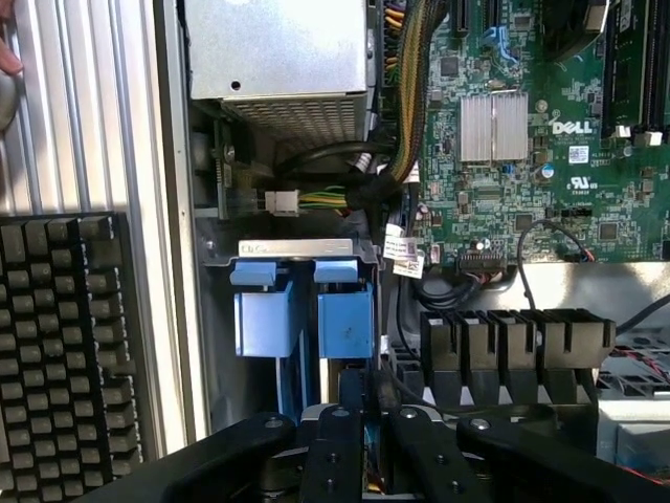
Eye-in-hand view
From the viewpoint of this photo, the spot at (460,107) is 27.7 centimeters away.
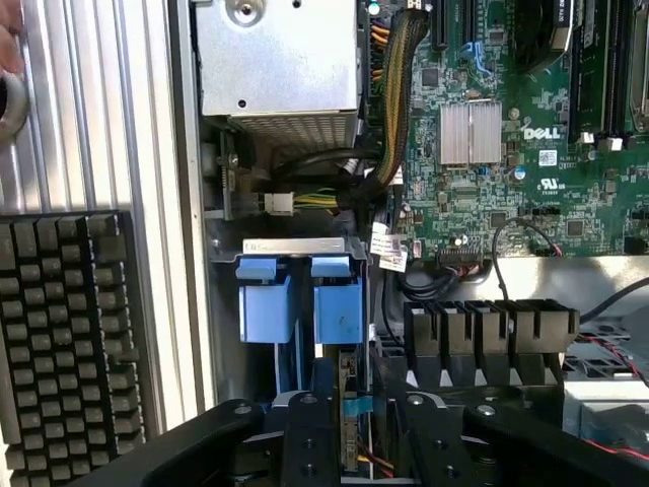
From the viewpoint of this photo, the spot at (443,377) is 24.0 centimeters away.
